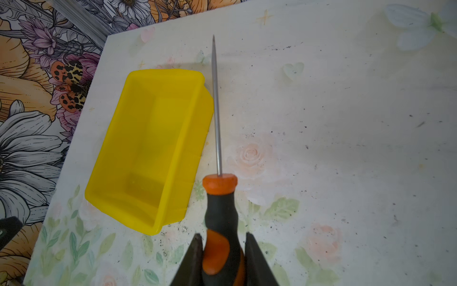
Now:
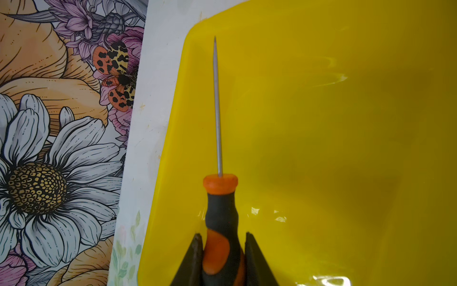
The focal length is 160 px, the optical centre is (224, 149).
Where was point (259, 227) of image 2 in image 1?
[161, 166]
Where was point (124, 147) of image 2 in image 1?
[67, 141]
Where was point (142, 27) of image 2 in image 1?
[98, 54]
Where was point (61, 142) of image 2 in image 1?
[6, 127]
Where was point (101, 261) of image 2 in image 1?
[22, 247]
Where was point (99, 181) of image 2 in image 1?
[36, 167]
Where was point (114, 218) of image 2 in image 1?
[45, 204]
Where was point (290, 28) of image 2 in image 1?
[167, 80]
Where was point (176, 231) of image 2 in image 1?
[113, 172]
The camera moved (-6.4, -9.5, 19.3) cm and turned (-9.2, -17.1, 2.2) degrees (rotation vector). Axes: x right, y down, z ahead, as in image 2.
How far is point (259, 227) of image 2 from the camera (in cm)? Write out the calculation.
Match in image 1: (161, 166)
Lens distortion: small, but non-square pixels can throw off triangulation
Depth by eye ≈ 16.7 cm
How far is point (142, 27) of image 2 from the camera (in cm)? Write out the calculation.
Match in image 1: (98, 54)
Lens distortion: small, but non-square pixels can throw off triangulation
Depth by eye ≈ 43.4 cm
